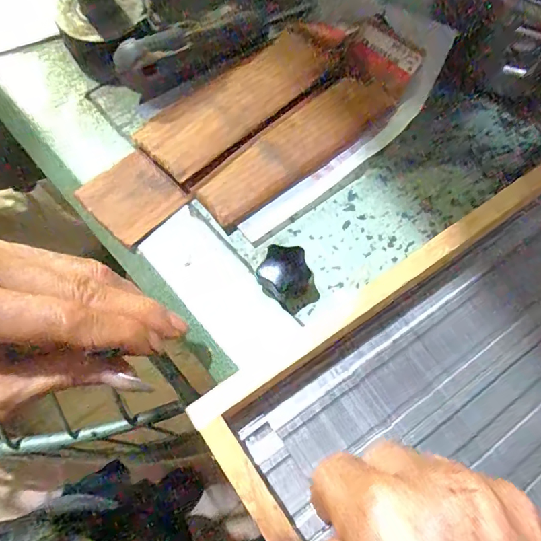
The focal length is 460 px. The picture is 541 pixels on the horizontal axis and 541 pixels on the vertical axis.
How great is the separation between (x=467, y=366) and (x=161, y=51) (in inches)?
10.77

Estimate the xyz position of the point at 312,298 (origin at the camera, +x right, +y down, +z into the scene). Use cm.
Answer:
(2.5, 1.6, 26.9)

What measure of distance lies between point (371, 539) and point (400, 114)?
258mm

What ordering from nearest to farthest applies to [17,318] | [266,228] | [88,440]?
[17,318] < [266,228] < [88,440]

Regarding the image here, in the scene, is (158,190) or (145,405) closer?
(158,190)

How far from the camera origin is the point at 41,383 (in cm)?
21.2

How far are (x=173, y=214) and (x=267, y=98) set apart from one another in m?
0.103

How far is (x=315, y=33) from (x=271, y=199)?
0.131m

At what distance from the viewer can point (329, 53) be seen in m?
0.320

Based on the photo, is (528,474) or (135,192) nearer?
(528,474)

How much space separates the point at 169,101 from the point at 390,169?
161 mm

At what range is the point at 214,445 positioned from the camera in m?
0.209

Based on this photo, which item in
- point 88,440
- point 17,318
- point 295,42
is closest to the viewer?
point 17,318

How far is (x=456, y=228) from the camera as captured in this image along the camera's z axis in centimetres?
25.3

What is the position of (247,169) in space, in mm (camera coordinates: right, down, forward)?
(-15, -65, 297)

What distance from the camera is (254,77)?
0.320m

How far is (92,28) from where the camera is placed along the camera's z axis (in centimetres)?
33.5

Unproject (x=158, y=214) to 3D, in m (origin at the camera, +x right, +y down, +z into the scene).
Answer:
(-0.070, -0.035, 0.291)

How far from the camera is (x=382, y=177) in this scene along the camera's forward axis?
0.304 metres

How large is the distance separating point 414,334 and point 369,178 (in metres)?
0.110

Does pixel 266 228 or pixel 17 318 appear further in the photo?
pixel 266 228

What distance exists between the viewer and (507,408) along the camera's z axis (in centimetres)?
23.8

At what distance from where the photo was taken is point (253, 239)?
0.286 meters
